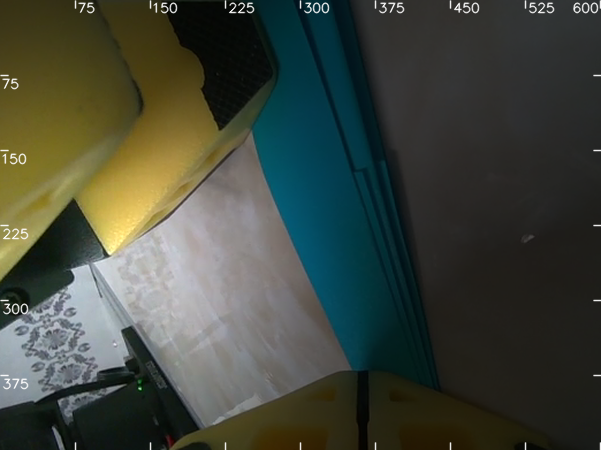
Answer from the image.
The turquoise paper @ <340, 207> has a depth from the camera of 8.6 centimetres.
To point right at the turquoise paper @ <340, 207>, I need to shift 0.5 centimetres to the left and 3.8 centimetres up.
